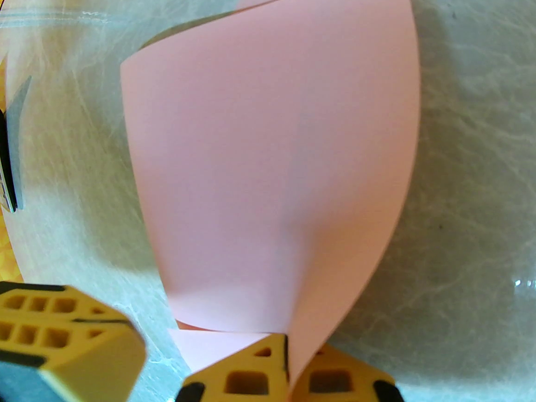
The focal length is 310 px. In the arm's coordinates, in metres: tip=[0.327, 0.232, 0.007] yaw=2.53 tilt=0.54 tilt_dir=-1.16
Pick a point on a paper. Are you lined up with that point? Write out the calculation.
Paper: pixel (269, 149)
Spot straight below the gripper: (296, 330)
Error right in the image: about -0.006 m
Error up in the image: about 0.058 m
Image right, in the arm's axes = (cos(yaw), sin(yaw)) = (cos(2.53), sin(2.53)) = (-0.819, 0.574)
Image up, in the arm's axes = (-sin(yaw), cos(yaw)) = (-0.574, -0.819)
Move = error right * image right + error up * image up = -0.006 * (-0.819, 0.574) + 0.058 * (-0.574, -0.819) = (-0.028, -0.051) m
Target = tip + move = (0.327, 0.232) + (-0.028, -0.051) = (0.299, 0.181) m
Distance to move = sqrt((-0.028)^2 + (-0.051)^2) = 0.058 m
Lined up (within 0.02 m)? 0.058 >= 0.02, so no
